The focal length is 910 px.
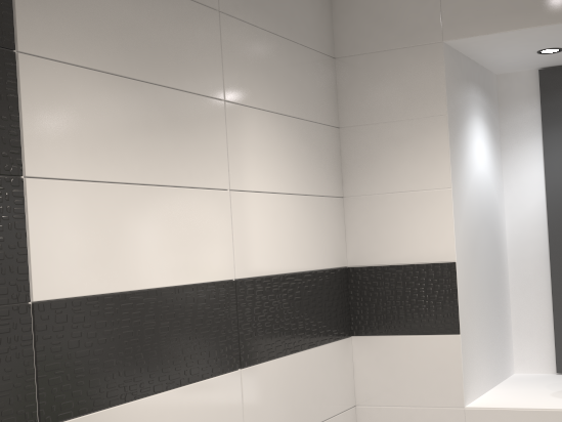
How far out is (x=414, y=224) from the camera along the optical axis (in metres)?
3.51

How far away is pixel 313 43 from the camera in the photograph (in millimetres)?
3495

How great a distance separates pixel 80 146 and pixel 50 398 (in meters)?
0.60

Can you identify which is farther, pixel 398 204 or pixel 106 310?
pixel 398 204

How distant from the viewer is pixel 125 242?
236 centimetres

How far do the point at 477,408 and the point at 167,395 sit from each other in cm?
142

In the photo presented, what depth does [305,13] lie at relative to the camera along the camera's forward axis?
3447mm

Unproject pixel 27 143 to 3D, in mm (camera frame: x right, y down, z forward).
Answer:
(-567, -149, 2073)

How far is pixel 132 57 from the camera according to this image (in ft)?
8.04

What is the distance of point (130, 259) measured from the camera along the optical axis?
2.37 meters

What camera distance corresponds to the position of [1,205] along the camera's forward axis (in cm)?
199

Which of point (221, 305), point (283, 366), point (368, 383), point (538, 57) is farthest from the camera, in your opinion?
point (538, 57)

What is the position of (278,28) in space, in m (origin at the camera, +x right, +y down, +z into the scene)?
(-0.01, -0.64, 3.24)

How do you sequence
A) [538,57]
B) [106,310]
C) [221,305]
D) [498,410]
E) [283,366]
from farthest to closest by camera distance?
1. [538,57]
2. [498,410]
3. [283,366]
4. [221,305]
5. [106,310]

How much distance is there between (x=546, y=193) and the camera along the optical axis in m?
4.08

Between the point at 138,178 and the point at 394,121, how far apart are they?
142 centimetres

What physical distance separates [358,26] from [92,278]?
5.98ft

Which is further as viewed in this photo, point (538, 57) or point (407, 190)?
point (538, 57)

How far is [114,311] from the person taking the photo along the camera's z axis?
230 cm

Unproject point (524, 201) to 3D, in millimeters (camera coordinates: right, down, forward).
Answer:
(1126, -45, 4147)

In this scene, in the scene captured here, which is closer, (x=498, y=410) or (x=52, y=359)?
(x=52, y=359)

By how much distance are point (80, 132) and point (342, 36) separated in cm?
168

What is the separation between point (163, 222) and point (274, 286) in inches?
26.3
